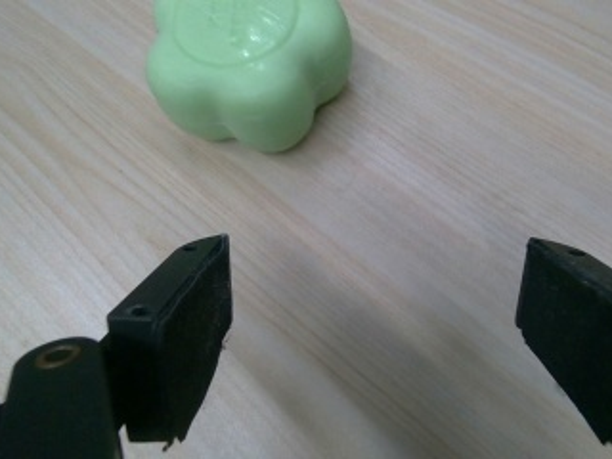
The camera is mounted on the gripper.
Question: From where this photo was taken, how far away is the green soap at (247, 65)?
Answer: Maybe 120 millimeters.

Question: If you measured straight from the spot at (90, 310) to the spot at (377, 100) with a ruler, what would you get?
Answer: ~122 millimeters

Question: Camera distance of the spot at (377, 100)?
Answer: Somewhere near 151 millimeters.

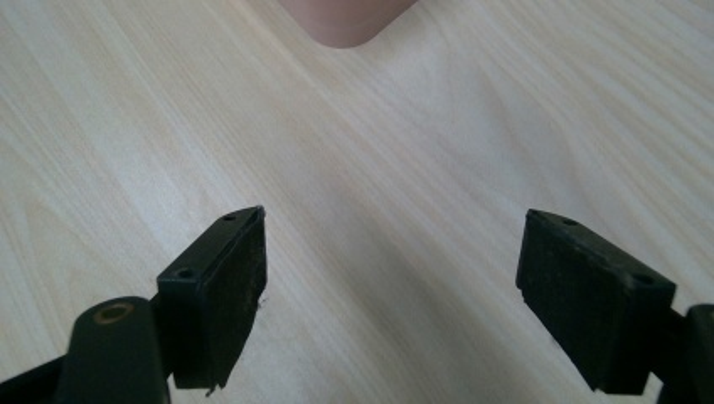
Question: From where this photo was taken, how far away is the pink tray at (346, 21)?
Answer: Maybe 146 millimeters.

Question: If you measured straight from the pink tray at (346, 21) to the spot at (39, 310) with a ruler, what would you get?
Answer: ~174 millimeters

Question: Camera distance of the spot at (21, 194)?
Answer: Somewhere near 160 millimeters.

